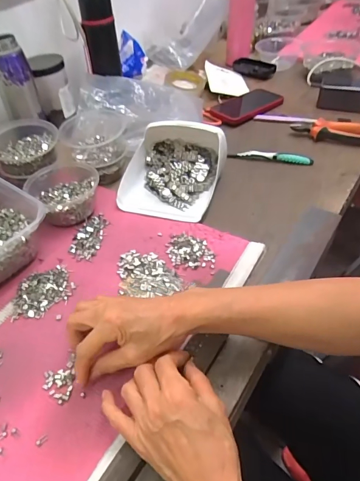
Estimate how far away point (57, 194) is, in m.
0.581
